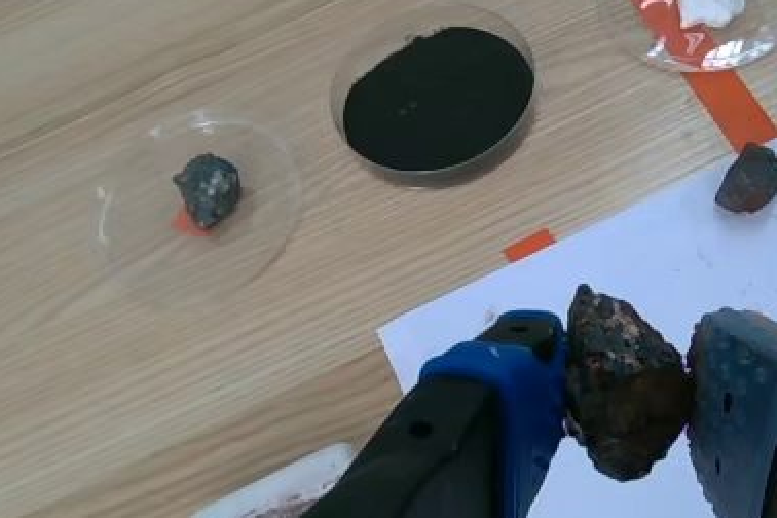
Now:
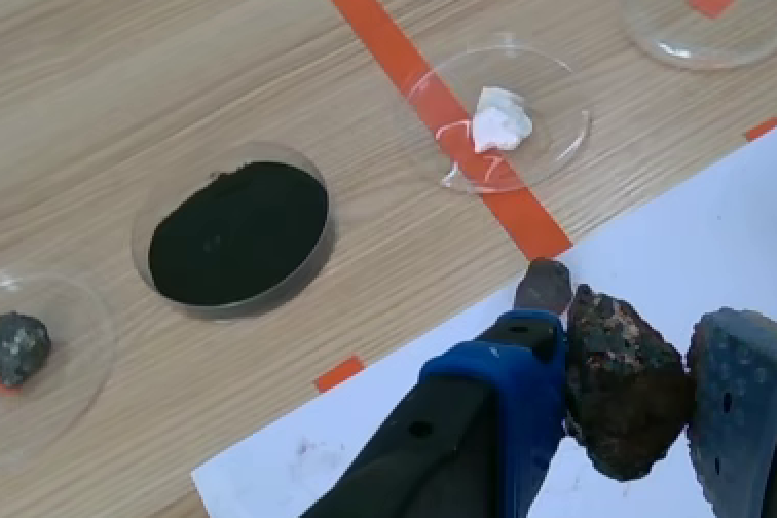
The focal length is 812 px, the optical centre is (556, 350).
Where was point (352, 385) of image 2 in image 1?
[541, 258]
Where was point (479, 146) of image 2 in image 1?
[686, 22]
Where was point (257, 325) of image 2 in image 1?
[447, 189]
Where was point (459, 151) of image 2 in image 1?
[663, 25]
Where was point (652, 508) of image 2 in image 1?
out of view
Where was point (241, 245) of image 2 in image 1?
[433, 106]
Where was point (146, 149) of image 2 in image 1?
[336, 0]
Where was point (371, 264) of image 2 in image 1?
[565, 136]
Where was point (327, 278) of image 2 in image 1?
[520, 147]
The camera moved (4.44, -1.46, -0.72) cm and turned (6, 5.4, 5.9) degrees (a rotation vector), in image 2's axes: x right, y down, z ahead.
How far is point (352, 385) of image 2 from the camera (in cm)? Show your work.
Same point in image 1: (541, 258)
Lens distortion: small
Without the rotation = (541, 258) rotated by (-6, -5.4, -5.9) degrees = (459, 349)
Parallax in x = 459 − 352 = 107 px
Pixels from centre = 459 − 556 = -97 px
Depth = (focal length × move right − pixels from centre × move ahead) ÷ parallax = (812 × 4.44 − (-97) × (-0.72)) ÷ 107 = (3605.28 − 69.84) ÷ 107 = 3535.44 ÷ 107 = 33.0 cm
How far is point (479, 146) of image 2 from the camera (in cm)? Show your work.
Same point in image 1: (686, 22)
Lens distortion: small
Without the rotation = (686, 22) rotated by (-6, -5.4, -5.9) degrees = (577, 112)
Parallax in x = 577 − 479 = 98 px
Pixels from centre = 577 − 556 = 21 px
Depth = (focal length × move right − pixels from centre × move ahead) ÷ parallax = (812 × 4.44 − 21 × (-0.72)) ÷ 98 = (3605.28 − (-15.12)) ÷ 98 = 3620.4 ÷ 98 = 36.9 cm
